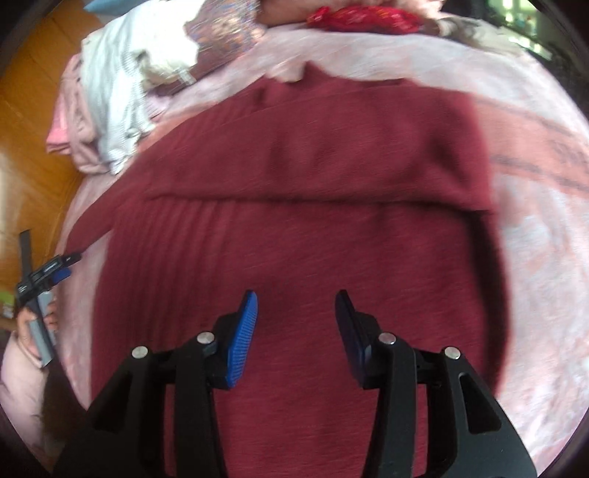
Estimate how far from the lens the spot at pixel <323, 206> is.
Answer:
17.4cm
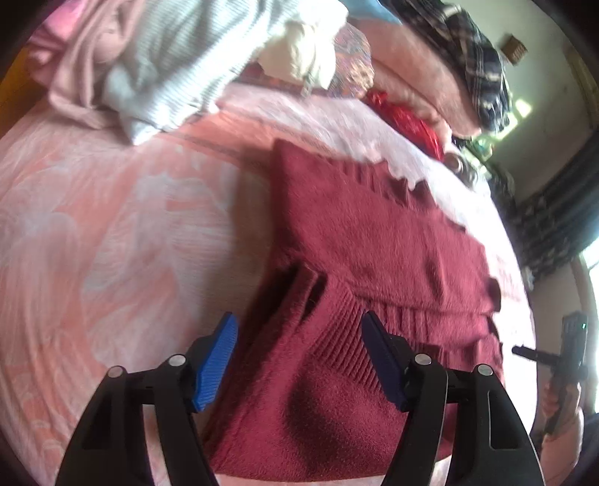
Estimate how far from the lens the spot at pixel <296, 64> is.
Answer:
26.3cm
